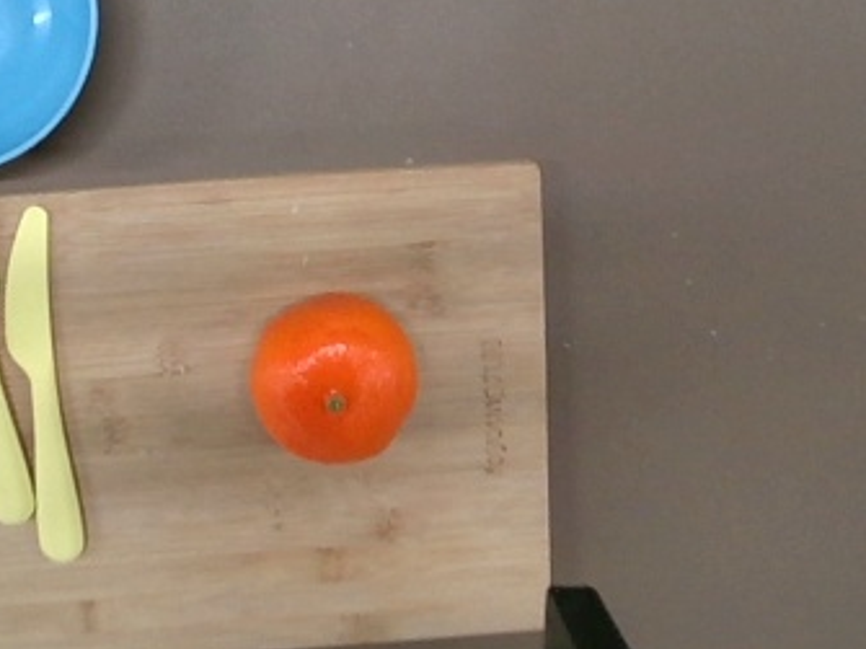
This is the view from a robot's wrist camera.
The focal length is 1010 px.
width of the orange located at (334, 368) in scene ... 2.8 inches
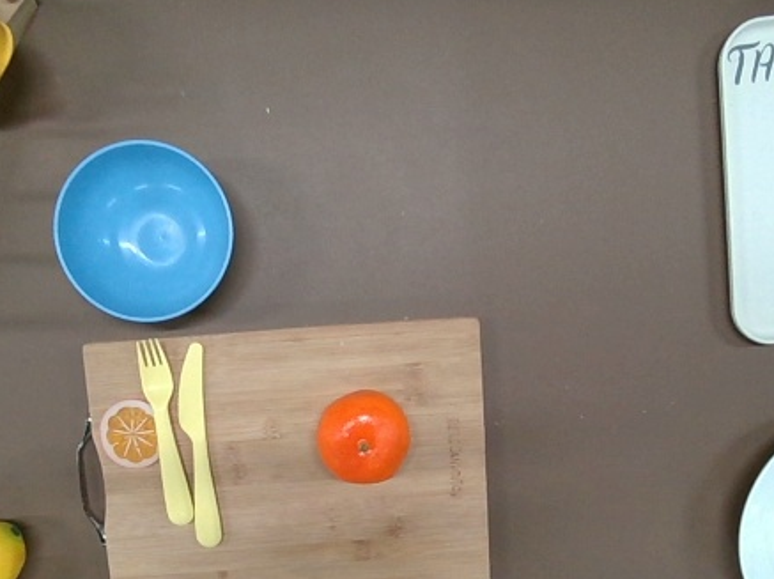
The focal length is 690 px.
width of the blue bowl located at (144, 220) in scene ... 5.3 inches
